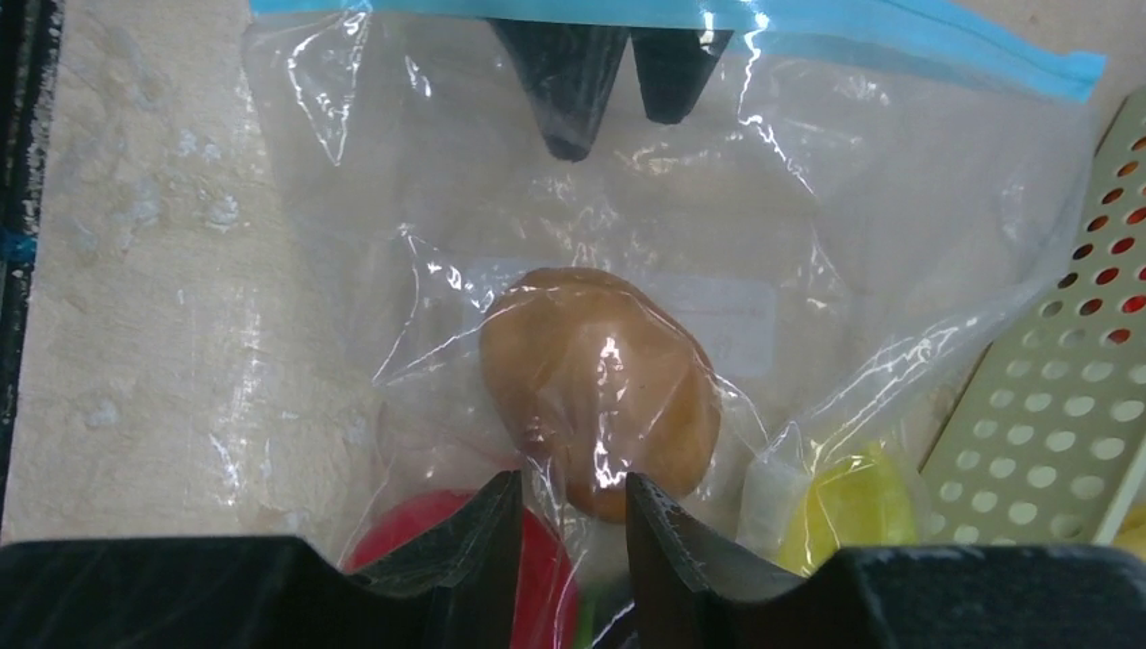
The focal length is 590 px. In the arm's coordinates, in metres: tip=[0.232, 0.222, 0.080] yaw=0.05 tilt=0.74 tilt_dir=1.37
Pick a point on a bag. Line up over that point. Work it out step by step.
Bag: pixel (679, 244)
Spot straight below the gripper: (567, 468)
Gap right in the picture ≈ 0.060 m
Gap up in the picture ≈ 0.069 m
Picture right, in the arm's axes = (cos(yaw), sin(yaw)) = (cos(0.05), sin(0.05)) = (0.999, 0.050)
Picture up, in the arm's axes = (-sin(yaw), cos(yaw)) = (-0.050, 0.999)
Move = gap right × picture right + gap up × picture up = 0.060 × (0.999, 0.050) + 0.069 × (-0.050, 0.999) = (0.056, 0.072) m
Target = tip + move = (0.232, 0.222) + (0.056, 0.072) = (0.288, 0.294) m
Length of the move = √(0.056² + 0.072²) = 0.091 m
Lined up already (within 0.02 m)? 0.091 ≥ 0.02, so no
